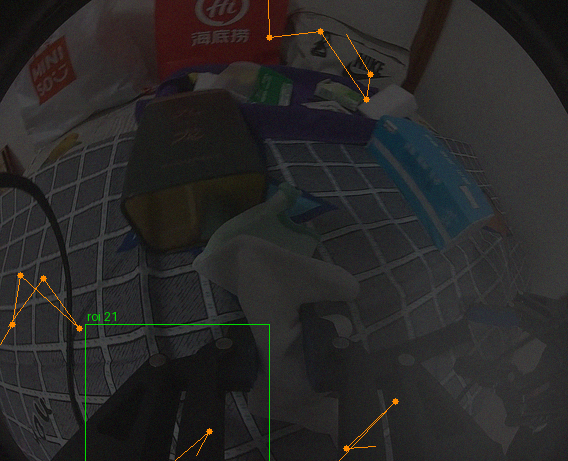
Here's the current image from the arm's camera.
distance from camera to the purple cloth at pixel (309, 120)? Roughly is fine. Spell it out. eight inches
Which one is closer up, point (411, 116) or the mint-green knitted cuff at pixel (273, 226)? the mint-green knitted cuff at pixel (273, 226)
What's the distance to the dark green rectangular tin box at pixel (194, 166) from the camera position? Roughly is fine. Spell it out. four inches
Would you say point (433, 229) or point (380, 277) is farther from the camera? point (433, 229)
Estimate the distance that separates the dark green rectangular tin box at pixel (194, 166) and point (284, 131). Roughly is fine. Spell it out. six inches
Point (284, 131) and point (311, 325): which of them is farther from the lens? point (284, 131)
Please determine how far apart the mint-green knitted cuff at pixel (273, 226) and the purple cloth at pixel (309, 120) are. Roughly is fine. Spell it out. six inches
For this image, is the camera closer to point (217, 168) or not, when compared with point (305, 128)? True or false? true
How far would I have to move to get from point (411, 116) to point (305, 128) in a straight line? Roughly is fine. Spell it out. sixteen inches
